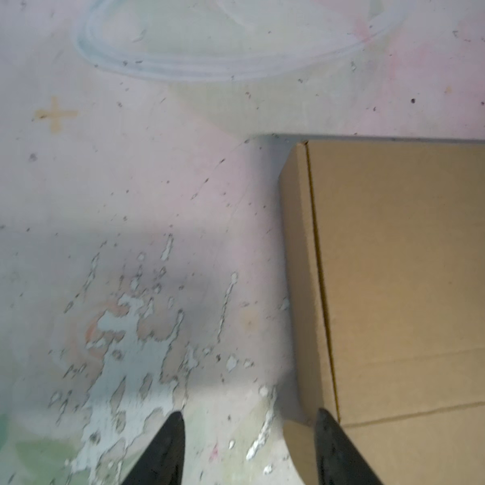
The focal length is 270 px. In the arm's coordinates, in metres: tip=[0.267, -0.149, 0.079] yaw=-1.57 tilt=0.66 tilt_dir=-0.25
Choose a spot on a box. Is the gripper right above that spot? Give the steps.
Box: at (469, 361)
Where the gripper would land: (222, 376)
Error right in the image: about 0.128 m
Error up in the image: about 0.010 m
Image right, in the arm's axes = (cos(yaw), sin(yaw)) = (cos(-1.57), sin(-1.57)) = (0.001, -1.000)
Image up, in the arm's axes = (-sin(yaw), cos(yaw)) = (1.000, 0.001)
Move = error right * image right + error up * image up = 0.128 * (0.001, -1.000) + 0.010 * (1.000, 0.001) = (0.010, -0.128) m
Target = tip + move = (0.267, -0.149) + (0.010, -0.128) = (0.277, -0.277) m
Length of the move = sqrt(0.010^2 + (-0.128)^2) = 0.128 m
Lined up (within 0.02 m)? 0.128 >= 0.02, so no
